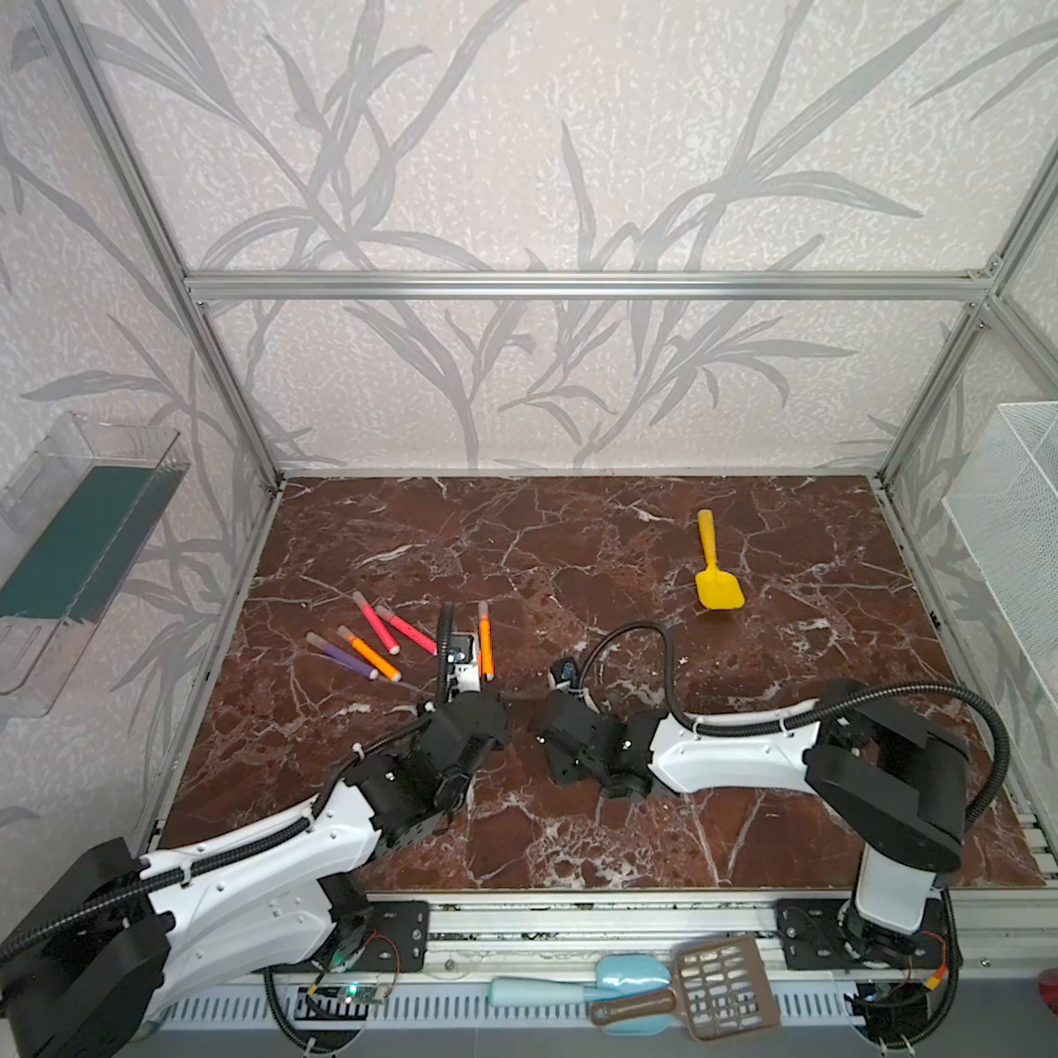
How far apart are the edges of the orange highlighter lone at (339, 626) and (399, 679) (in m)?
0.135
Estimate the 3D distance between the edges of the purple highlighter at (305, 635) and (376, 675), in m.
0.137
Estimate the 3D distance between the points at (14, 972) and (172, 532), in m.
0.655
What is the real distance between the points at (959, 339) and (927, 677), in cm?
53.6
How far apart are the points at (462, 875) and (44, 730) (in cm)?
50.8
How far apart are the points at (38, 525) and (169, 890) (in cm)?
48.4
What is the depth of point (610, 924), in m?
0.767
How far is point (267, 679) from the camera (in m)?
0.970
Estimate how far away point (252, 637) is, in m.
1.015
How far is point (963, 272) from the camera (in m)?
0.967
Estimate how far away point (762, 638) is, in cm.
101.6
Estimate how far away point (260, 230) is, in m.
0.922
